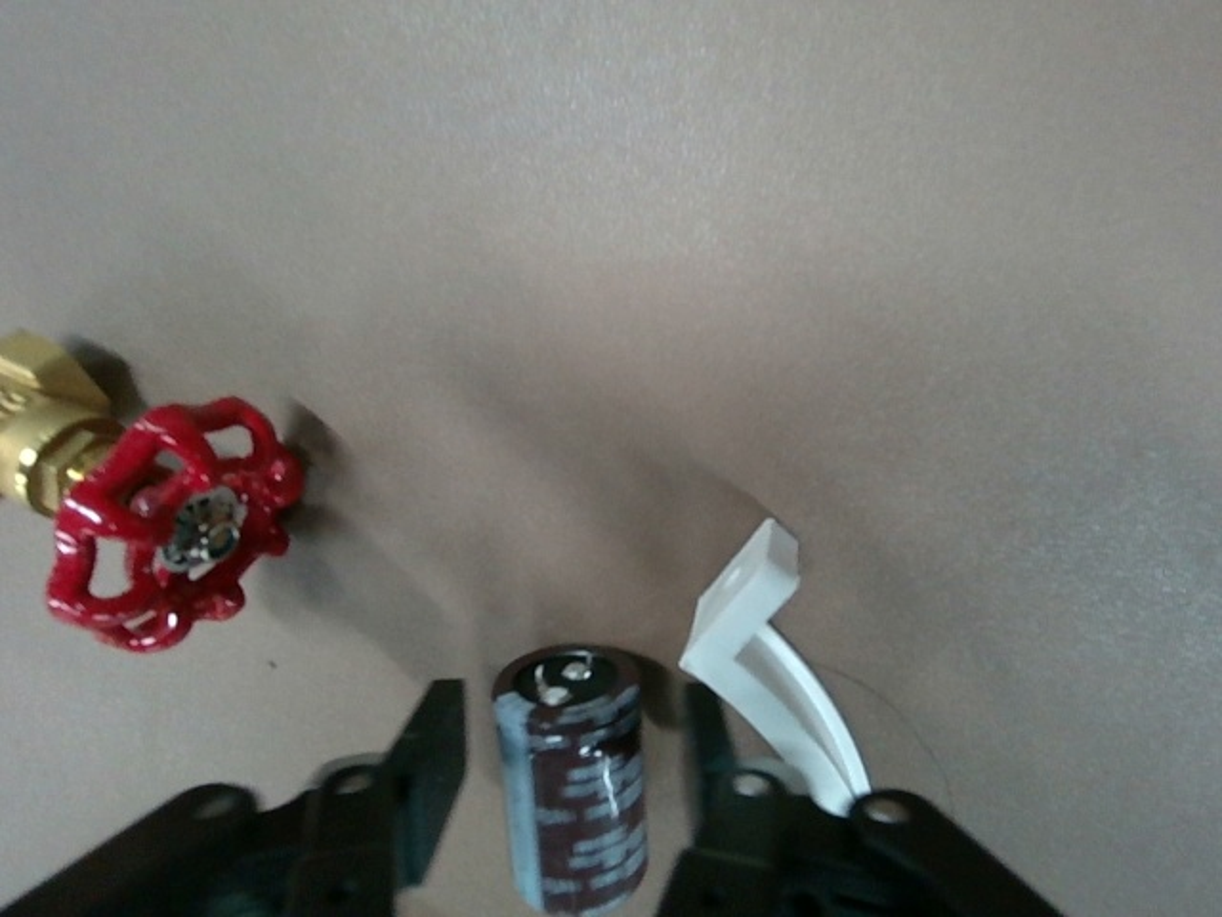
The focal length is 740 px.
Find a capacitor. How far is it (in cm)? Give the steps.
Pixel: (566, 702)
Edges: (505, 784), (642, 778)
Apparent size = sqrt((642 - 505)**2 + (784 - 778)**2) = 137 px
Real size ~ 2.7 cm
Distance = focal length * real size / apparent size = 740 * 2.7 / 137 = 14.6 cm
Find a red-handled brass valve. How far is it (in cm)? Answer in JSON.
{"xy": [193, 514], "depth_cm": 13.5}
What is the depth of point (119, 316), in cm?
16.3
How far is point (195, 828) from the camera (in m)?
0.102
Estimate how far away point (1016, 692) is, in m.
0.148
